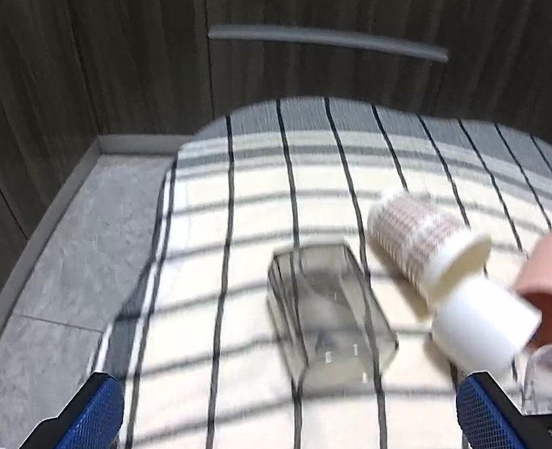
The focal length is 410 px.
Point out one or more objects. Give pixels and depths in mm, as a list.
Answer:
- patterned paper cup (420, 236): 295 mm
- white cup (483, 322): 237 mm
- grey floor strip (64, 289): 891 mm
- smoky square cup (328, 322): 241 mm
- cloth-covered table (176, 183): 413 mm

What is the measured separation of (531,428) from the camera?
0.07 meters

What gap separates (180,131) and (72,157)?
32.5 centimetres

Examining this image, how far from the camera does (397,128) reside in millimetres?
497

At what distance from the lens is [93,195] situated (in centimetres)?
111.8

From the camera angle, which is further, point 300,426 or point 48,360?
point 48,360

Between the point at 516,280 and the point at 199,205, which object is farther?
the point at 199,205

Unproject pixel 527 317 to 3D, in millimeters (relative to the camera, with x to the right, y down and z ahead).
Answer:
(169, 59, 229)

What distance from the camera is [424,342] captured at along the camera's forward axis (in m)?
0.29

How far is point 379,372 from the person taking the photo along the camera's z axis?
27.0 centimetres

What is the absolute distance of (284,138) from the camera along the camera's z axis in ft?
1.54

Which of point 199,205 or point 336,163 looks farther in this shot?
point 336,163

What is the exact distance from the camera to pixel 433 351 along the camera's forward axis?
283 mm

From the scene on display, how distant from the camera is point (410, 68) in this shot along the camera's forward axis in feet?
3.02

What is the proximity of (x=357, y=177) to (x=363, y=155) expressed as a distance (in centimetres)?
4.3

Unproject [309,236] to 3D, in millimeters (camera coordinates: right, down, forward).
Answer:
(30, 11, 364)

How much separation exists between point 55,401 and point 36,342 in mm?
161

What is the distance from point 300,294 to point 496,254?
0.734 feet
